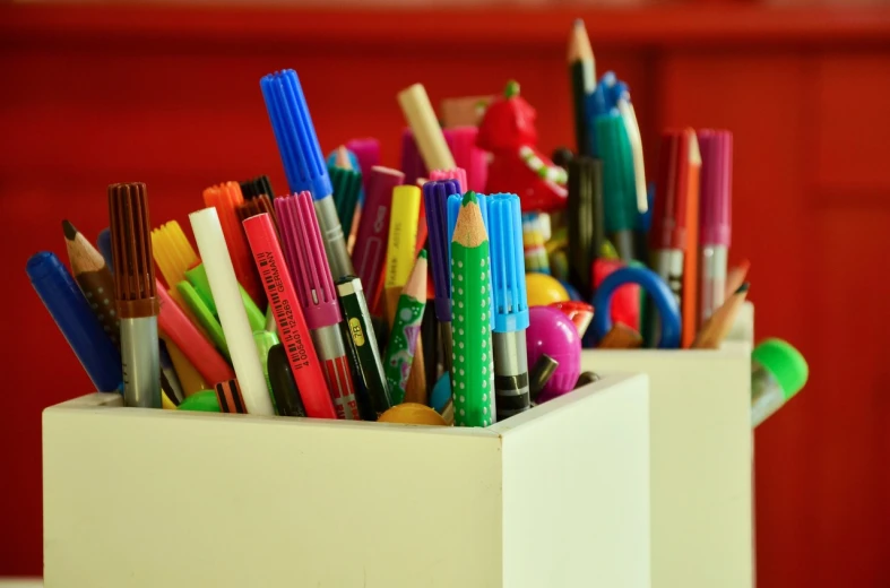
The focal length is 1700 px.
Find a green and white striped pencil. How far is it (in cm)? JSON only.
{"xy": [472, 318], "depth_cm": 38.7}
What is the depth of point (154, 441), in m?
0.409
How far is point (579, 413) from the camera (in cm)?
41.3
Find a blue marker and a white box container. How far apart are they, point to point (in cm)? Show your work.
Blue marker: at (508, 304), depth ≈ 39.8 cm
White box container: at (351, 498), depth ≈ 38.9 cm
Offset in the image plane ≈ 5.7 cm
Depth offset = 39.8 - 38.9 = 0.9 cm
Total distance = √(offset in the image plane² + depth offset²) = √(5.7² + 0.9²) = 5.8 cm
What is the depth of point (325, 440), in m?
0.390
